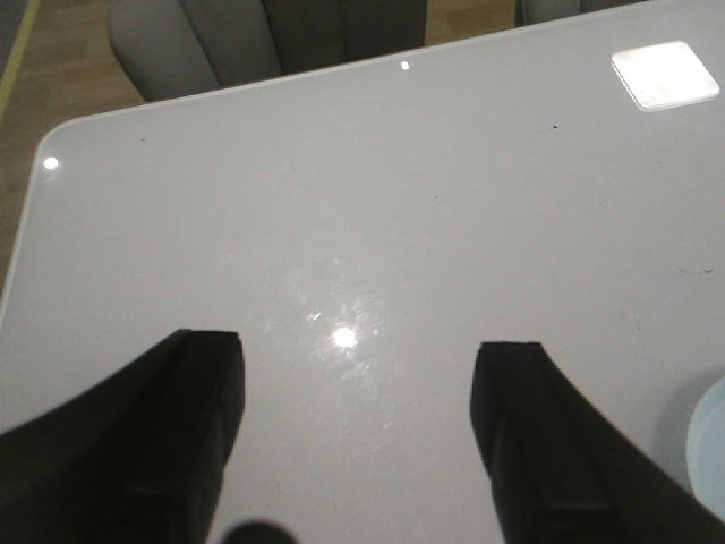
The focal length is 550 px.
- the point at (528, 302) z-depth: 51.2 centimeters
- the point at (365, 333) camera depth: 51.6 centimeters
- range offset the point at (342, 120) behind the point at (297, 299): 13.2 centimeters
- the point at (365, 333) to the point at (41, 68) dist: 224.8 centimeters
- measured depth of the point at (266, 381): 50.2 centimeters
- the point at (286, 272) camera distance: 56.6 centimeters
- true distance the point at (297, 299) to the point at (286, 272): 3.5 centimeters
